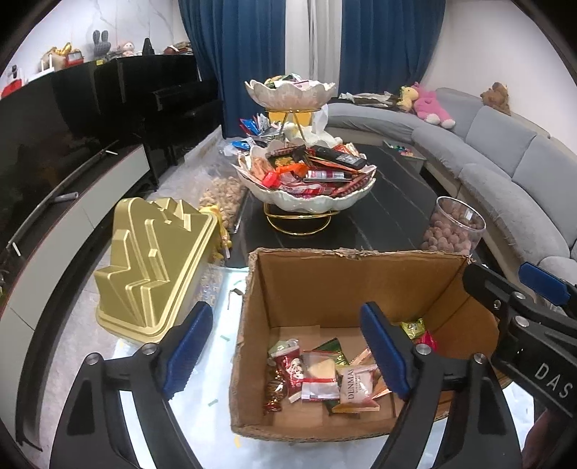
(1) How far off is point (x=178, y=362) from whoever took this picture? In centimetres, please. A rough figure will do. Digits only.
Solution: 7
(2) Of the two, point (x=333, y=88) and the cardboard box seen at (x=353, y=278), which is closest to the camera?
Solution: cardboard box seen at (x=353, y=278)
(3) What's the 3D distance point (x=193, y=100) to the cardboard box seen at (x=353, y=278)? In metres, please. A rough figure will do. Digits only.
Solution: 2.06
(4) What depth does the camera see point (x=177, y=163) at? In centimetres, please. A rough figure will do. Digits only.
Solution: 177
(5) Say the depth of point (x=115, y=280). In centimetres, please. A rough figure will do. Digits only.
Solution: 16
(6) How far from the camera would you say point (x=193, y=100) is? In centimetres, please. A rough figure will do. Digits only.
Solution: 153
